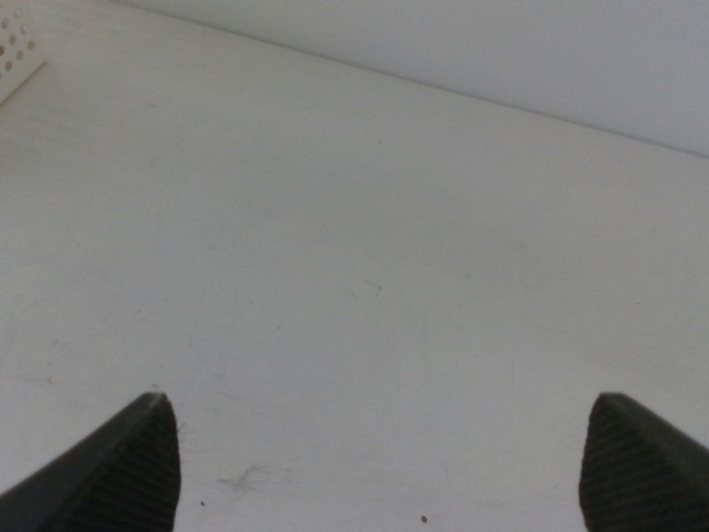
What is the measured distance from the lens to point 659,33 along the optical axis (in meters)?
0.47

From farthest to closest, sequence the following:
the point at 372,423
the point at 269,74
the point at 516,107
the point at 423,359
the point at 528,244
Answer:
1. the point at 269,74
2. the point at 516,107
3. the point at 528,244
4. the point at 423,359
5. the point at 372,423

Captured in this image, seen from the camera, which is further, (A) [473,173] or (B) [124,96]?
(B) [124,96]

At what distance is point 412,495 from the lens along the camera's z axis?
38.5cm

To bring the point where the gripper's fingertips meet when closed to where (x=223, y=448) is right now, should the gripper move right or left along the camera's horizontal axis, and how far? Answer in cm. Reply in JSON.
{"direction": "left", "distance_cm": 8.3}

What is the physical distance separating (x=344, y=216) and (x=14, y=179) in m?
0.27

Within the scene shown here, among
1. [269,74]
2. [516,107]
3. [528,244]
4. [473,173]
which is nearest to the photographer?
[528,244]

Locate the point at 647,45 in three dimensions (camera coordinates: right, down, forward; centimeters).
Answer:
(20.9, -15.7, 48.2)

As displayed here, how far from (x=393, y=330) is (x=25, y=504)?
0.38 metres

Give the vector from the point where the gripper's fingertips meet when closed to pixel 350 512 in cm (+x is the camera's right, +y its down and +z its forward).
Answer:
(-0.7, 10.8, 26.1)

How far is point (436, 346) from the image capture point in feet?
1.46

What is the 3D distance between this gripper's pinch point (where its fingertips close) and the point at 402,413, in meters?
0.30

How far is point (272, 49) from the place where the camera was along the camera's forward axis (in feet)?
2.09

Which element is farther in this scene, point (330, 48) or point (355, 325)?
point (330, 48)

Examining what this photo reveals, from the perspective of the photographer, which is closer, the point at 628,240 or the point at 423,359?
the point at 423,359

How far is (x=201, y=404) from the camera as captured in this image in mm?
421

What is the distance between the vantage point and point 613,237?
496 mm

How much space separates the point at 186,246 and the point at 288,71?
8.43 inches

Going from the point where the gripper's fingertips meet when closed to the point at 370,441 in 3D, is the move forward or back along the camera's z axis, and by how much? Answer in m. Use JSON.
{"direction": "forward", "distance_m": 0.286}

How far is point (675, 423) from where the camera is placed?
40.7 cm

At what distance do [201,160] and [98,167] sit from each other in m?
0.08

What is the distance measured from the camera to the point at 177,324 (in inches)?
17.93

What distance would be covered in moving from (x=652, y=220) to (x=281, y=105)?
0.32 meters

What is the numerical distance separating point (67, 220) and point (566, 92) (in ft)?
1.33

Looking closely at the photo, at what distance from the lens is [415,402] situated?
41.9 centimetres

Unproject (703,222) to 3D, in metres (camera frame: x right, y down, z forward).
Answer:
(0.258, -0.032, 0.501)

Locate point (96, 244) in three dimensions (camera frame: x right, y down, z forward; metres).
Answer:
(-0.192, -0.016, 0.496)
